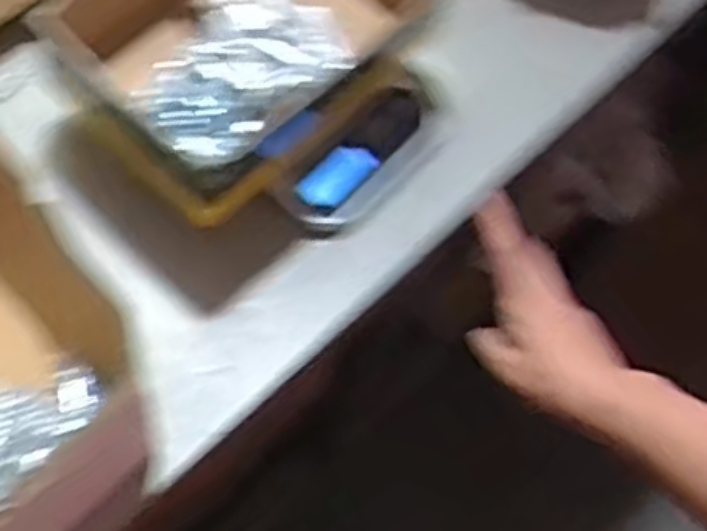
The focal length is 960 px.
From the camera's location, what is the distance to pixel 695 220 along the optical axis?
1.27m

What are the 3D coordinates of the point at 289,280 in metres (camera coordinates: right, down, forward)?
(-0.048, 0.010, 0.676)

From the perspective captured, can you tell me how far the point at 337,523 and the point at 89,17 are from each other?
1.15 metres

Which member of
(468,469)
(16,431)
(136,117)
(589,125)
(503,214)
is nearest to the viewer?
(16,431)

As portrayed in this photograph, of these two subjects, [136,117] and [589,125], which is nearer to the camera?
[136,117]

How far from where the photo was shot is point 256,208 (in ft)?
2.20

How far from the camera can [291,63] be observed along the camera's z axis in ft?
2.17

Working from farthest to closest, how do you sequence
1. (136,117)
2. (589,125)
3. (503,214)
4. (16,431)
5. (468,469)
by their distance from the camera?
1. (468,469)
2. (589,125)
3. (503,214)
4. (136,117)
5. (16,431)

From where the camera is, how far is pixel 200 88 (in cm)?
64.8

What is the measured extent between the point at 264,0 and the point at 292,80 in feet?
0.19

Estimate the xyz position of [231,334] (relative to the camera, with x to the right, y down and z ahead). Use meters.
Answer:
(-0.086, 0.047, 0.655)

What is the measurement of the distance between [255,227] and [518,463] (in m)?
0.99

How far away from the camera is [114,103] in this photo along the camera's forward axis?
618 mm

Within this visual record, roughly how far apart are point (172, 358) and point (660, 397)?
304 millimetres

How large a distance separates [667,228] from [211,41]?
2.654 ft

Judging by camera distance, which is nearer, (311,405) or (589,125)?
(589,125)

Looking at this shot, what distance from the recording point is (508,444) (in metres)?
1.56

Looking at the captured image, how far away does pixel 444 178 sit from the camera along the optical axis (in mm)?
746

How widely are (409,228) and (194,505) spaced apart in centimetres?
105.7

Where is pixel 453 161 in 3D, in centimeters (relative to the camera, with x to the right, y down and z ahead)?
(7.1, -8.0, 75.2)

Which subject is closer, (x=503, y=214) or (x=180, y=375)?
(x=180, y=375)

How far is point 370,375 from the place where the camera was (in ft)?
5.21

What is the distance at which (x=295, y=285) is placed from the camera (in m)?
0.68
